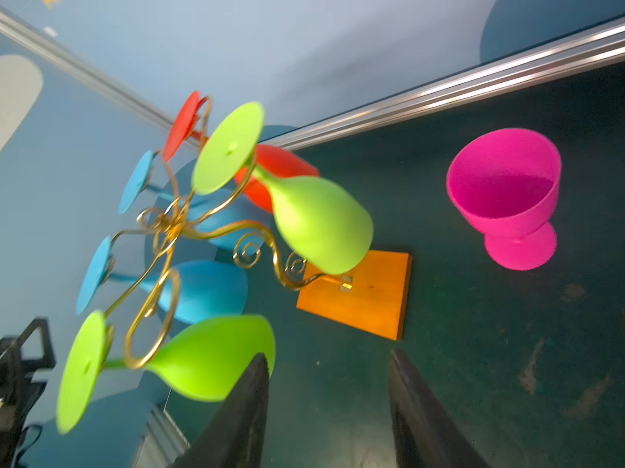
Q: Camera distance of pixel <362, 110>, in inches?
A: about 20.3 inches
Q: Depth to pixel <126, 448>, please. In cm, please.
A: about 79.5 centimeters
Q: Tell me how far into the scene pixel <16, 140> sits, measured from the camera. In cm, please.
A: about 61.0 centimeters
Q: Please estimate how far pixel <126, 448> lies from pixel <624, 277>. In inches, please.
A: about 44.3 inches
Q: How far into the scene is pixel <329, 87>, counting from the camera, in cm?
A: about 51.5 centimeters
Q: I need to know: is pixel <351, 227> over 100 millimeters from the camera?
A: yes
